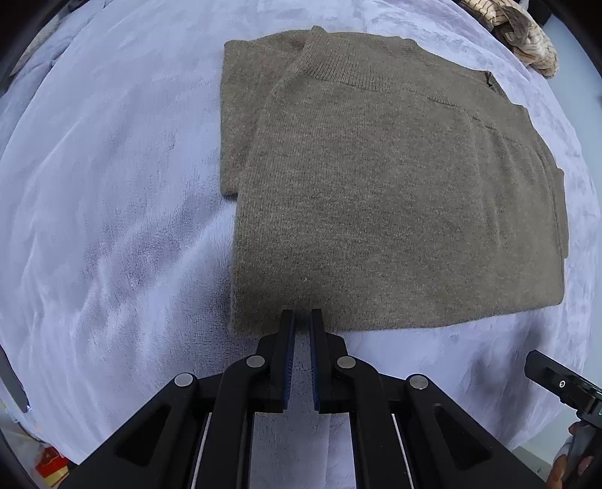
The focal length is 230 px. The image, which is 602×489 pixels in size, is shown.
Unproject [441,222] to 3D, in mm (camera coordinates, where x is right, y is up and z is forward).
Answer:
(103, 24, 151)

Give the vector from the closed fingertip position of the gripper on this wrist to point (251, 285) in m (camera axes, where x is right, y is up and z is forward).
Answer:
(-0.031, 0.016, 0.003)

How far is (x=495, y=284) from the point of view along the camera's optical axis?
0.523 ft

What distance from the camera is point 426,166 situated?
0.15 meters

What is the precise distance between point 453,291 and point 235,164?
0.19 metres

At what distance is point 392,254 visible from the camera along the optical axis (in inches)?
5.82

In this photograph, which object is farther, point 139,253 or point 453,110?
point 453,110

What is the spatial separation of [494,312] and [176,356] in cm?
26.7

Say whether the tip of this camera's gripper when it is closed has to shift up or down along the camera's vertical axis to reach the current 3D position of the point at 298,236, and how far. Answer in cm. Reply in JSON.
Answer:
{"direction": "up", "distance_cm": 4.6}

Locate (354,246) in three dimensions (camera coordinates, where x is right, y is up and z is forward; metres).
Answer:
(0.032, 0.005, 0.144)

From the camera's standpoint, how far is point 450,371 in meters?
0.15

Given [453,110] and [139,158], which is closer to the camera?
[139,158]

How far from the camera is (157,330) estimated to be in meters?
0.12

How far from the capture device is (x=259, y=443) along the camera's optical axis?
126 mm

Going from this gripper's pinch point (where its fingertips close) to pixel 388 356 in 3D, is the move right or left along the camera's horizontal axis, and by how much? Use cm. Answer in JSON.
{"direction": "right", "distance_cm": 6.0}

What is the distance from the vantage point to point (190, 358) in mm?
126

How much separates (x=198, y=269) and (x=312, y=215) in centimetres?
7.9

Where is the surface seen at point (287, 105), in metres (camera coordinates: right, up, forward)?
(-0.013, 0.113, 0.149)

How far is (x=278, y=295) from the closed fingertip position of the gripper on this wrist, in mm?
19

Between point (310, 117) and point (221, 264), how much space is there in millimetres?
122

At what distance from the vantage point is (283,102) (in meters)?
0.15

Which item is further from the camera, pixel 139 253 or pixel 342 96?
pixel 342 96

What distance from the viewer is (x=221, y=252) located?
0.449 feet

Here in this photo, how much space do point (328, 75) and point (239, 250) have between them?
0.17 meters

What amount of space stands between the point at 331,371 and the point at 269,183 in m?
0.11
